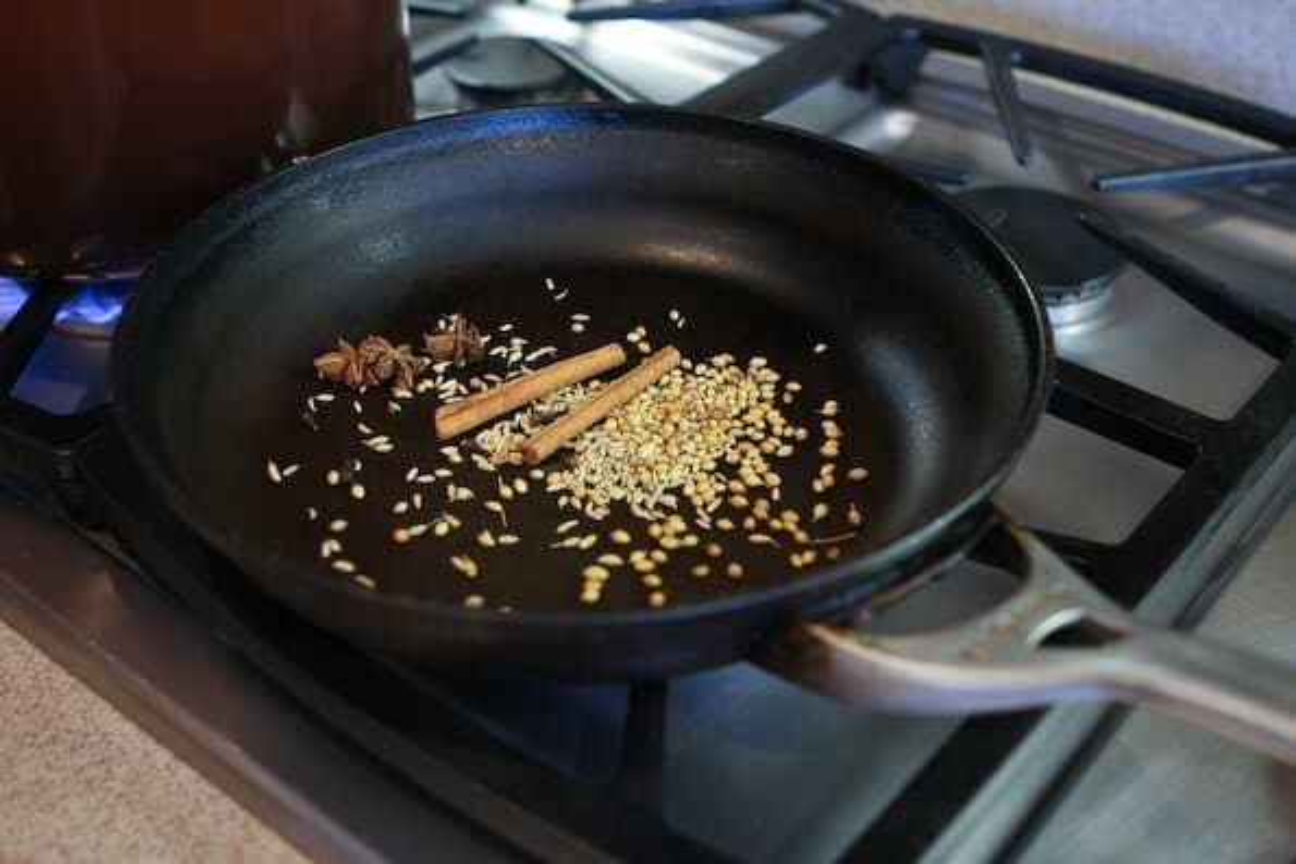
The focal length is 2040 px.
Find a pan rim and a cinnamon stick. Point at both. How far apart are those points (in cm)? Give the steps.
Pan rim: pixel (582, 619), depth ≈ 49.0 cm
Cinnamon stick: pixel (523, 390), depth ≈ 63.9 cm
Gap in the image plane ≈ 6.2 cm
Depth gap = 63.9 − 49.0 = 14.9 cm
Distance = √(gap in the image plane² + depth gap²) = √(6.2² + 14.9²) = 16.1 cm
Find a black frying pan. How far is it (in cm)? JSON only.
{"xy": [624, 270], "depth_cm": 69.5}
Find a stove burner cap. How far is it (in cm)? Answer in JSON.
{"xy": [1053, 247], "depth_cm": 71.3}
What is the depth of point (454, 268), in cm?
68.9
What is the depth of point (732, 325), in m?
0.677
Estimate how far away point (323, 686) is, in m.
0.540
